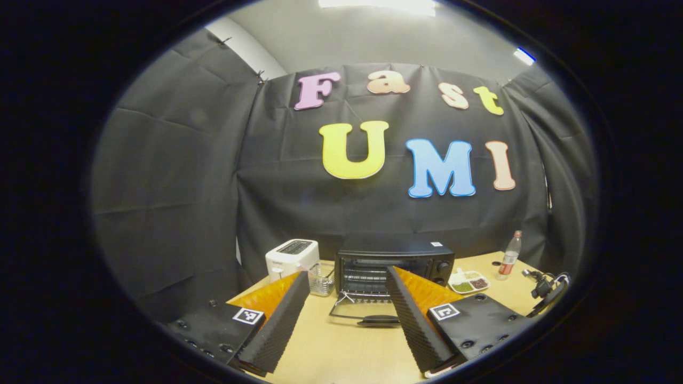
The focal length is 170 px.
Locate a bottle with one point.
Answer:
[509, 256]

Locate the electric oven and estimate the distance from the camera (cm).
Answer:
(370, 256), 43.9 cm

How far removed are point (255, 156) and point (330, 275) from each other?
84.0 cm

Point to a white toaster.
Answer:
(293, 257)

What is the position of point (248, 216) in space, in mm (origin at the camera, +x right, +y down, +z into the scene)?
(-545, 142, 886)

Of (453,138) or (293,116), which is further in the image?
(293,116)

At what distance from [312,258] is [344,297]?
0.20 meters

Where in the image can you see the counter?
[342,351]

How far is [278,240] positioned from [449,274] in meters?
0.85

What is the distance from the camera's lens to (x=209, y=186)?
2.259 feet

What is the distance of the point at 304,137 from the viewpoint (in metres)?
0.88

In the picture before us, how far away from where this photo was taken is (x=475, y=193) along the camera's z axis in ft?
2.18

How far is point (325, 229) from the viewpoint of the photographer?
82.1 centimetres

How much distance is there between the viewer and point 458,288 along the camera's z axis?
15.96 inches

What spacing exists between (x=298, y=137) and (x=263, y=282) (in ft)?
2.77

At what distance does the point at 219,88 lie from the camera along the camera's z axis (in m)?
0.67

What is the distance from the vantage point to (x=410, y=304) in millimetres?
76

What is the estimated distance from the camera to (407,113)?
2.569 ft

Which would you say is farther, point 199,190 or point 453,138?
point 453,138

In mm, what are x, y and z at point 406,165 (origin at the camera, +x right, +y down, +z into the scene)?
(308, -160, 753)

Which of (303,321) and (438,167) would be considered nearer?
(303,321)
